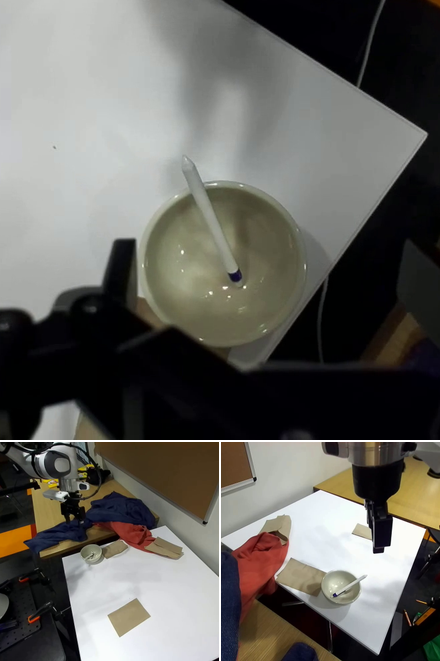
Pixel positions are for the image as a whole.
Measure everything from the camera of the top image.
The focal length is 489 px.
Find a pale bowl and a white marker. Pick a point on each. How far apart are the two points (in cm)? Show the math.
Pale bowl: pixel (172, 279), depth: about 42.8 cm
White marker: pixel (211, 220), depth: about 40.2 cm
Gap in the image plane: about 6.2 cm
Depth gap = 42.8 - 40.2 = 2.6 cm
Distance = sqrt(gap in the image plane^2 + depth gap^2) = sqrt(6.2^2 + 2.6^2) = 6.7 cm
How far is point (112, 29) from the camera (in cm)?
43.0
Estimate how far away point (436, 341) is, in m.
0.14
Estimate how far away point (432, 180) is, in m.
1.13
